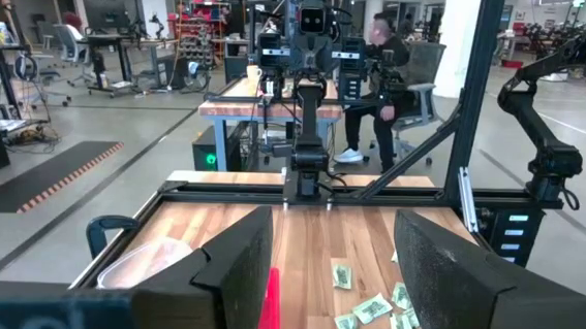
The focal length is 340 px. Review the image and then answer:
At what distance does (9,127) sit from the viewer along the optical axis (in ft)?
11.011

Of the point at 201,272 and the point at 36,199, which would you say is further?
the point at 36,199

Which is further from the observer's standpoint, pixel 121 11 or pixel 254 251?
pixel 121 11

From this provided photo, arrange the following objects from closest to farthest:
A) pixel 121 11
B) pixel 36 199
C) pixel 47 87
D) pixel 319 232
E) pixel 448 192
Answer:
pixel 319 232
pixel 448 192
pixel 36 199
pixel 121 11
pixel 47 87

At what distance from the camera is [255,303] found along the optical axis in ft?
0.301

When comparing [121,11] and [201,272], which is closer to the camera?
[201,272]

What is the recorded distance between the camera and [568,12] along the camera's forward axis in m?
3.887

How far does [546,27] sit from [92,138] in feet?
18.196

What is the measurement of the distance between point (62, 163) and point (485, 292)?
3.674m

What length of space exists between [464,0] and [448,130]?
392.1 centimetres

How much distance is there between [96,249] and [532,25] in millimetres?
5319

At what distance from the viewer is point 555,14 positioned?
13.091 feet

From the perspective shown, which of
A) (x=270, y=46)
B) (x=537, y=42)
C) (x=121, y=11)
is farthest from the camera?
(x=121, y=11)

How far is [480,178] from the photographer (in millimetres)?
2723

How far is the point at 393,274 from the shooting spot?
0.589m

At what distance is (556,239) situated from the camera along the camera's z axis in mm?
2066

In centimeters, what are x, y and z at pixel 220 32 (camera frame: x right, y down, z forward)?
(-99.7, -183.5, 470.4)

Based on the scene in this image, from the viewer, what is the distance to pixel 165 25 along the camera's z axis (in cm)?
482.4

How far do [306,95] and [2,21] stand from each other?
4.384 metres

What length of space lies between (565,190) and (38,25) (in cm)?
594.1

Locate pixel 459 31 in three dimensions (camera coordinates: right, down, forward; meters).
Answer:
(1.973, -1.578, 3.863)

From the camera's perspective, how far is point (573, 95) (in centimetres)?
523.5

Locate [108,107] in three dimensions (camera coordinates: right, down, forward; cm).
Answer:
(-251.6, -77.4, 466.7)
